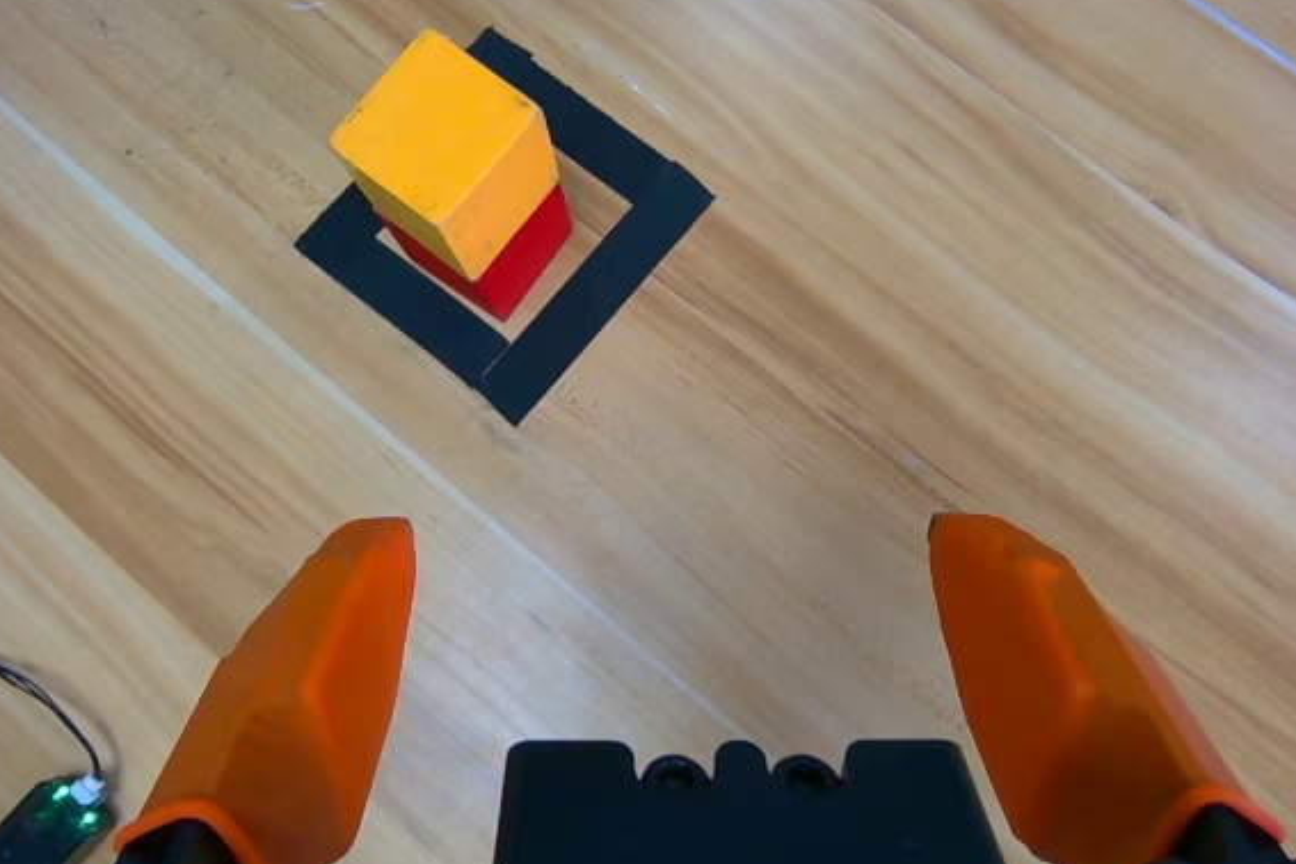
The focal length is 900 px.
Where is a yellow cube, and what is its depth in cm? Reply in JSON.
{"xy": [442, 145], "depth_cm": 22.1}
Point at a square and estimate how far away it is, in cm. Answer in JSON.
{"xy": [513, 373], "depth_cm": 29.5}
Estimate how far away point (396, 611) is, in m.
0.129
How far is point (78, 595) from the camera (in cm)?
29.3
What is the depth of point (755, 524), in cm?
28.5
